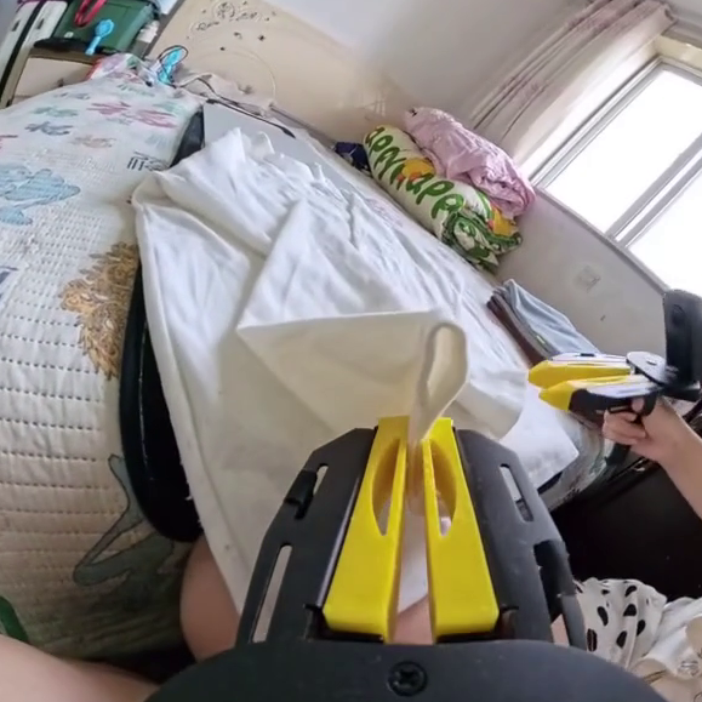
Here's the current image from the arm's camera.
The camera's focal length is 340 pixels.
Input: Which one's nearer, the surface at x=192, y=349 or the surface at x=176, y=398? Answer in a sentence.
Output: The surface at x=176, y=398 is closest.
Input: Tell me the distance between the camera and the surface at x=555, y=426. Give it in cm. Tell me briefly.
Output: 46.9cm, roughly.
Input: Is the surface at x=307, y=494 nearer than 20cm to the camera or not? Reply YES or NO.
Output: YES
